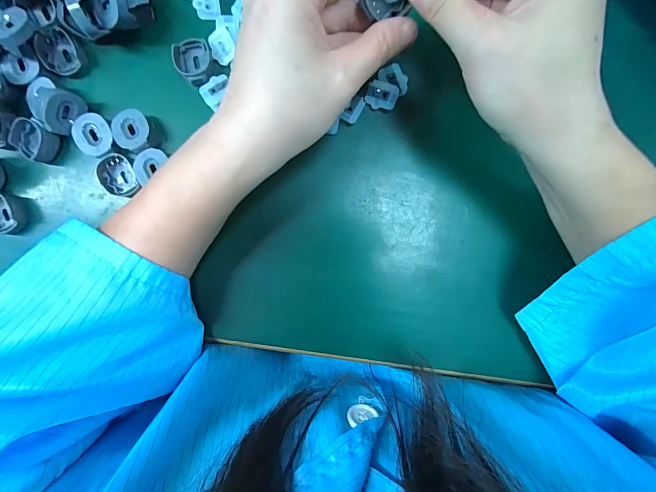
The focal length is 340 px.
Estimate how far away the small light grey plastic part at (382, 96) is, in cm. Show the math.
Edge pixels: (367, 89), (396, 101)
Physical span ≈ 2.2 cm
Apparent span = √((396 − 367)² + (101 − 89)²) = 31 px
Depth = focal length × physical span ÷ apparent span = 340 × 2.2 ÷ 31 = 24.1 cm
